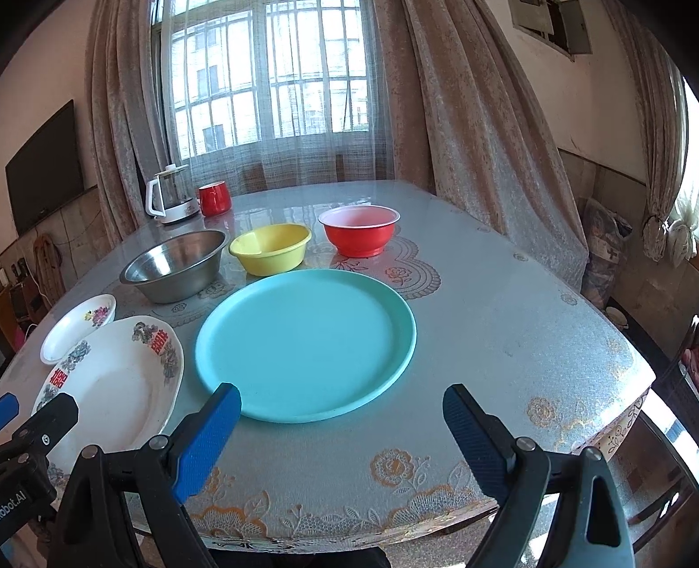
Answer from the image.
> Please compute the straight-line distance between the spot at pixel (x=324, y=80) and the teal plate @ (x=302, y=343). Tell me briefly.
About 123.4 centimetres apart.
> Measure the straight-line distance from the spot at pixel (x=170, y=367) to the spot at pixel (x=253, y=328). Tell me briefly.
My estimate is 9.8 centimetres.
> Find the difference in distance from the camera, the spot at pixel (x=538, y=287) versus the teal plate @ (x=302, y=343). Tell me briefly.
6.9 centimetres behind.
